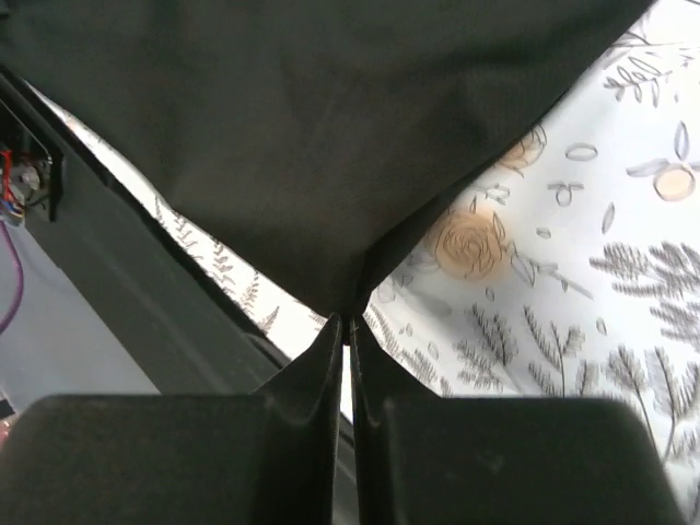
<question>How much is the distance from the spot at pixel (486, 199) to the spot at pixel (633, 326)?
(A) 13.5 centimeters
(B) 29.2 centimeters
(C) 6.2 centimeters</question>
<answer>C</answer>
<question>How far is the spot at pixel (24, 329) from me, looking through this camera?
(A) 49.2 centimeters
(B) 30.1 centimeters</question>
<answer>A</answer>
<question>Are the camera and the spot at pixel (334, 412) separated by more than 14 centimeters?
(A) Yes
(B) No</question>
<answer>B</answer>
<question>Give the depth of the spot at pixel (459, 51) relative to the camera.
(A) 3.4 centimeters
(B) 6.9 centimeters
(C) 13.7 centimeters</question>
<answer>C</answer>
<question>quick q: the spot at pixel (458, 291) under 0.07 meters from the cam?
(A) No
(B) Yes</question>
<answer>A</answer>
